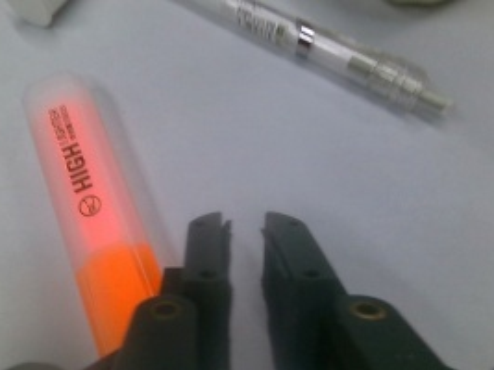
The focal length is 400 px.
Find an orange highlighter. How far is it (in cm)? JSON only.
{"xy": [110, 248], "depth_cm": 11.9}
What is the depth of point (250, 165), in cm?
14.1
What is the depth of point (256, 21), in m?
0.158
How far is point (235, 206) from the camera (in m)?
0.135
